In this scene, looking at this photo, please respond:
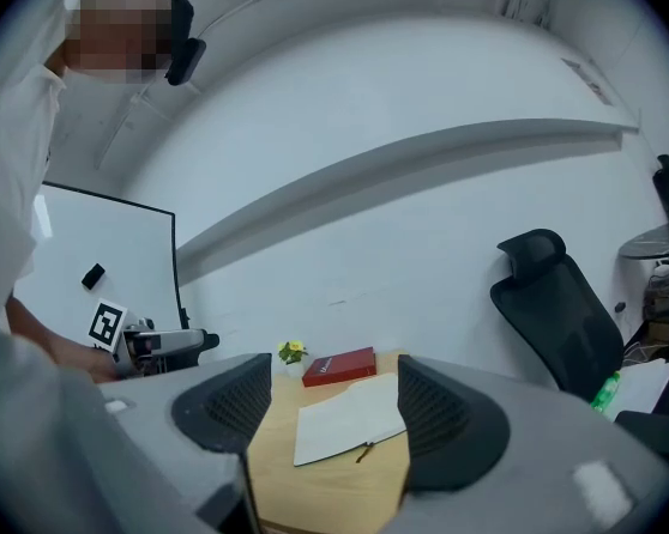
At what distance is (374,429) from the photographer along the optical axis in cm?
27.6

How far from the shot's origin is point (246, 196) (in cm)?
71.5

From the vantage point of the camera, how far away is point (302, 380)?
0.56 meters

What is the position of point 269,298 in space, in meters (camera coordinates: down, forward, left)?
(0.150, 0.818, 0.308)

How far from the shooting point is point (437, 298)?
0.64 metres

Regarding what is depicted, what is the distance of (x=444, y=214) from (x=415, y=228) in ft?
0.44

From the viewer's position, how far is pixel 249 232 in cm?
88.0

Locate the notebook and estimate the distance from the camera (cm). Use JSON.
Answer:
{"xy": [350, 424], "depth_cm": 31.0}

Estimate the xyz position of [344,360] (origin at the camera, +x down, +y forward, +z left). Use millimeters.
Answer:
(348, 623, -38)

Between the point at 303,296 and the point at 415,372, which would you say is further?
the point at 303,296

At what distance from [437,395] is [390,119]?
84.2 cm

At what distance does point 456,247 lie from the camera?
2.079ft

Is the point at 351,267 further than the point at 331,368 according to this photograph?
Yes

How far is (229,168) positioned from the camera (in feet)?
2.53

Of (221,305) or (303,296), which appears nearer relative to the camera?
(303,296)

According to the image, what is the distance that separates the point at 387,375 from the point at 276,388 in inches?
16.68

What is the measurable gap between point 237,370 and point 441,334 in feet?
2.46

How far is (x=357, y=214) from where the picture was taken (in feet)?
2.44
